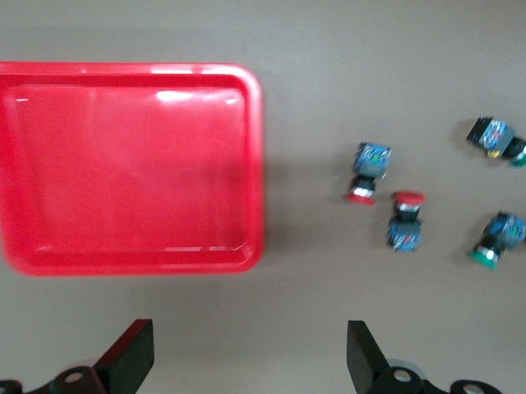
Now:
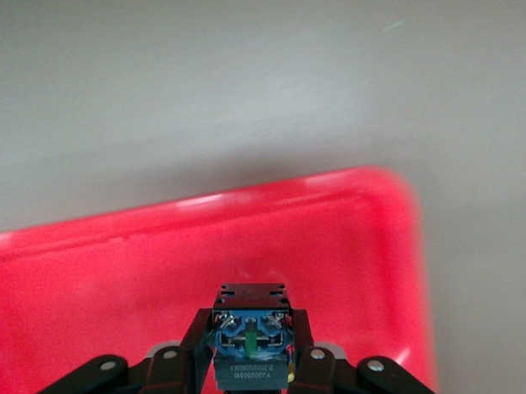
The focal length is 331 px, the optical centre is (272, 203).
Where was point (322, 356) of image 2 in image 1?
on the gripper
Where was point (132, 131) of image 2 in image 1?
[116, 22]
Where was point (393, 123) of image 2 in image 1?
[268, 47]
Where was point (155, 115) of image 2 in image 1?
[130, 15]
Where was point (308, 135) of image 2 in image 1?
[218, 45]
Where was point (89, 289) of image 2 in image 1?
[78, 114]
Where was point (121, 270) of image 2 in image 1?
[98, 105]
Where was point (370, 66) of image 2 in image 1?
[258, 10]
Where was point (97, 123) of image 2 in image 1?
[96, 13]
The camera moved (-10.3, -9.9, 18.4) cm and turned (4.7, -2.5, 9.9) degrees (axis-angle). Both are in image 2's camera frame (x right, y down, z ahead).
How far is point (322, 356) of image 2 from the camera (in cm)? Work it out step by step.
Same point in image 1: it moves with the camera, so can't triangulate
Estimated depth ≈ 11.5 cm
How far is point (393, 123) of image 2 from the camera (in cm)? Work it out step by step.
Same point in image 1: (268, 47)
Lens distortion: small
Without the rotation = (268, 47) rotated by (-4.7, 2.5, -9.9) degrees = (259, 81)
Shift in x = 259 − 393 = -134 px
Pixels from centre = 259 − 272 = -13 px
Depth = (focal length × move right − pixels from centre × move ahead) ÷ shift = (331 × (-10.3) − (-13) × 18.4) ÷ (-134) = (-3409.3 − (-239.2)) ÷ (-134) = -3170.1 ÷ (-134) = 23.7 cm
